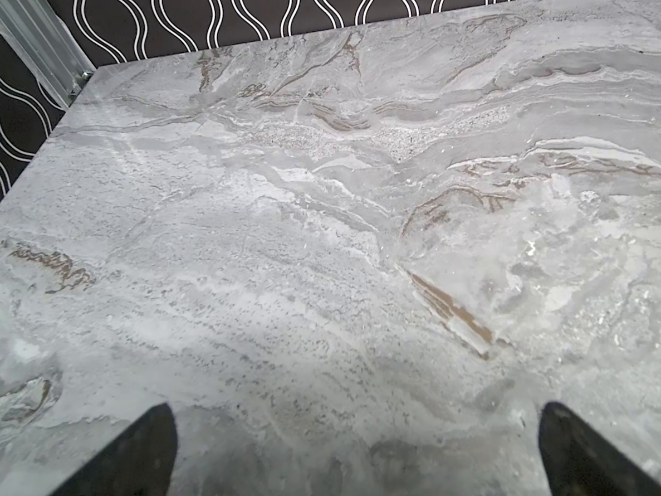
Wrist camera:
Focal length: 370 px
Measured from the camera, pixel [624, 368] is 14.2 cm away.
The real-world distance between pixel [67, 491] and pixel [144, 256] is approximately 16.8 cm.
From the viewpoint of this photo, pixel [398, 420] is 15.0 cm away.
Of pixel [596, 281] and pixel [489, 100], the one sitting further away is pixel [489, 100].
